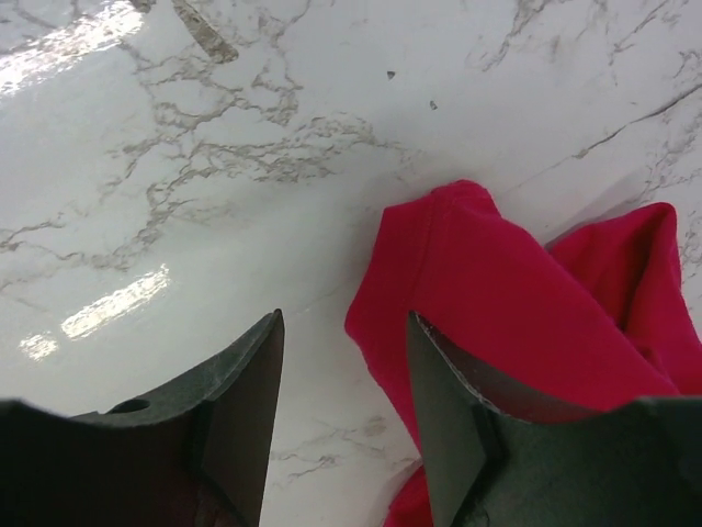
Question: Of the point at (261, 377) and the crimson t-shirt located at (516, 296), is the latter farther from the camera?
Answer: Yes.

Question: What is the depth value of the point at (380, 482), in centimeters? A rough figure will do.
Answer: Around 24 cm.

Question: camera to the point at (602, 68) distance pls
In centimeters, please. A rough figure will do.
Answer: Around 20 cm.

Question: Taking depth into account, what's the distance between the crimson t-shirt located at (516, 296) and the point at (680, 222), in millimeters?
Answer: Around 145 mm.

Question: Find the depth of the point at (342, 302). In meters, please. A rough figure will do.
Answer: Around 0.20 m.

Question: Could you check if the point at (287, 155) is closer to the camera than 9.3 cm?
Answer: No.

